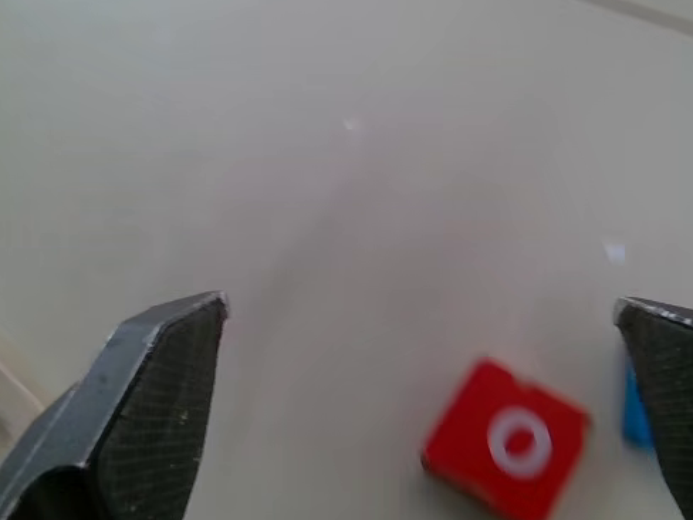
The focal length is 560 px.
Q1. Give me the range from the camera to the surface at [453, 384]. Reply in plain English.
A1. 140 millimeters, roughly.

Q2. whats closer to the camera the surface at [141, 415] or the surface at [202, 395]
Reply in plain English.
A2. It looks like the surface at [141, 415] is nearer.

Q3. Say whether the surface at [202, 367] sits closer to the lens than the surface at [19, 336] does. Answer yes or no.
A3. yes

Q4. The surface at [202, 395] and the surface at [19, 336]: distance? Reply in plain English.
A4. About 99 millimeters apart.

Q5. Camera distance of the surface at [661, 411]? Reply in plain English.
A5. Roughly 86 millimeters from the viewpoint.

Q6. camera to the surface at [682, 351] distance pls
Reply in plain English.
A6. About 81 millimeters from the camera.

